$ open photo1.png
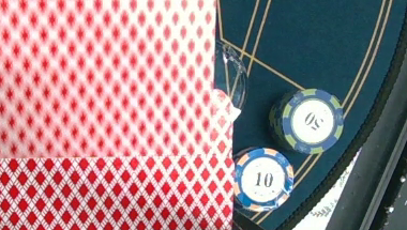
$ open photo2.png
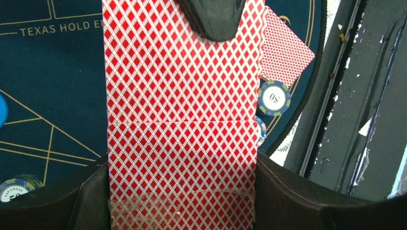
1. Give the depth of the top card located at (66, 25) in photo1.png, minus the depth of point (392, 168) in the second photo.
-25.7 centimetres.
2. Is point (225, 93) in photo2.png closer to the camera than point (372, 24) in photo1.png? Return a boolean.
True
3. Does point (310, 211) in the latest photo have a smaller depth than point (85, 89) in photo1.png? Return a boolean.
True
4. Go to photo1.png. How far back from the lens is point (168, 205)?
10.7 centimetres.
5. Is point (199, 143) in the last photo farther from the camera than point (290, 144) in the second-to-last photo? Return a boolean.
False
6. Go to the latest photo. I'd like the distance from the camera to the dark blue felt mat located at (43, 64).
26.3 centimetres.
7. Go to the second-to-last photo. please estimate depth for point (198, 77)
10.8 centimetres.
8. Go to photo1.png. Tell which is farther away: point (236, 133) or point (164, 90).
Point (236, 133).
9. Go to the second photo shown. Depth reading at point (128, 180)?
10.3 centimetres.
